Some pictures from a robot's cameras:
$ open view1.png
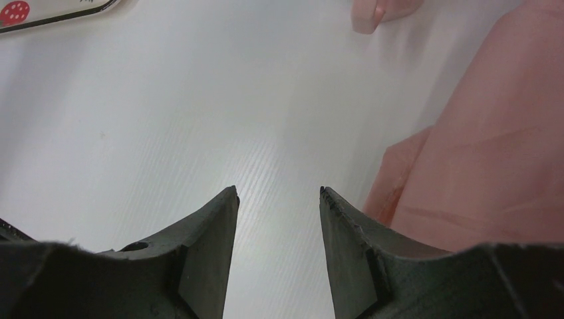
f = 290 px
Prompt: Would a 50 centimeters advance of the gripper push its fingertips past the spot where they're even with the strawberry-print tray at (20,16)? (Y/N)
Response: Y.

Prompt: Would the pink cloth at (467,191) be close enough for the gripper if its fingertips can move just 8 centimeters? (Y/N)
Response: N.

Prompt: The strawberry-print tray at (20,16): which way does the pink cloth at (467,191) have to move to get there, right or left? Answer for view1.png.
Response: Left.

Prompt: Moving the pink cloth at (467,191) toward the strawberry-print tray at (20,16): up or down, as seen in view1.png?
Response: Up.

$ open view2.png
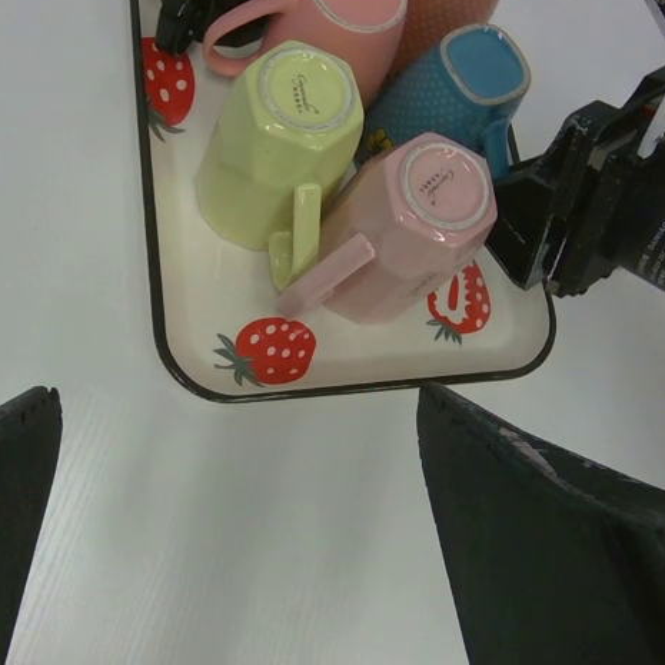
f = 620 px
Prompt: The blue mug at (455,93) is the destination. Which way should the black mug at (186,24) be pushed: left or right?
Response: Right.

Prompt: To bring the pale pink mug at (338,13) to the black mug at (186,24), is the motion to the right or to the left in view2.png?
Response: Left.

